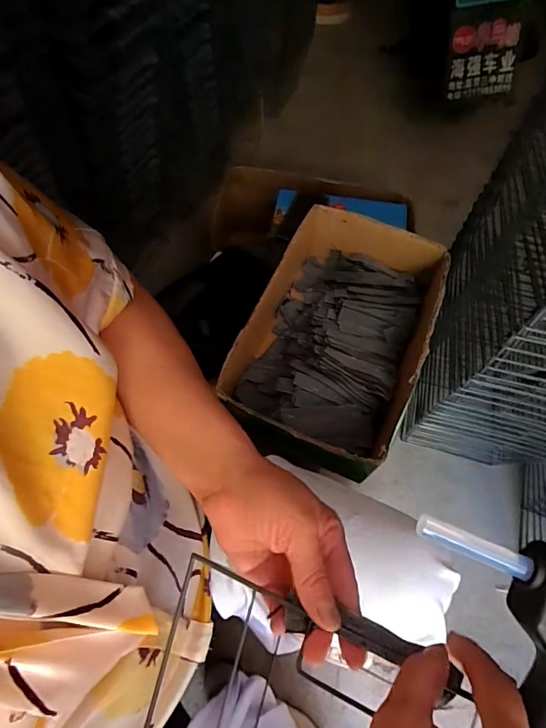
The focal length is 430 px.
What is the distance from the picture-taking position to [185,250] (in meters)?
1.154

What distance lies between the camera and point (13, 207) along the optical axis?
22.5 centimetres

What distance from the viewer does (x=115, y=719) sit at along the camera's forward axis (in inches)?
12.78

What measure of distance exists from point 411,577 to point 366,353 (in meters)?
0.355

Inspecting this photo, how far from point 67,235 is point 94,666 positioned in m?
0.279

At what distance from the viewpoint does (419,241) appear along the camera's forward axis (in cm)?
70.0

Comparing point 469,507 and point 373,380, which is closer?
point 373,380

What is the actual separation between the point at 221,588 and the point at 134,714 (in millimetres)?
114

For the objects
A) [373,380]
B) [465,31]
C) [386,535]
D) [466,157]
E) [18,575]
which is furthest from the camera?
[466,157]

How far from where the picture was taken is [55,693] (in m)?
0.248

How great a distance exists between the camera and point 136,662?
1.091 feet

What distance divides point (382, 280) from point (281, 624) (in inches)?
23.16

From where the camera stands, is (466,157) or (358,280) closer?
(358,280)

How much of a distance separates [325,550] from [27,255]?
0.850 feet

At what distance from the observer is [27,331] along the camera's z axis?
23.1 cm

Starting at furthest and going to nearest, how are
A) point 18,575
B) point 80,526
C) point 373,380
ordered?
point 373,380 > point 80,526 > point 18,575

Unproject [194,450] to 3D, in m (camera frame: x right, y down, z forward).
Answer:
(-0.058, 0.063, 0.314)

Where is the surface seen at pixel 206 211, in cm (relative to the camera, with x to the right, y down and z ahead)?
(-16.9, -38.9, 109.8)

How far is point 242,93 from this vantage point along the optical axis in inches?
47.68

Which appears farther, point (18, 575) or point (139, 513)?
point (139, 513)

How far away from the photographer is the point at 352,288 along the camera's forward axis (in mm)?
728

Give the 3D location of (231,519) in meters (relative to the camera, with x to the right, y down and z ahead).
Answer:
(-0.029, 0.107, 0.296)

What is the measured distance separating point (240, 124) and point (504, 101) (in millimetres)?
774
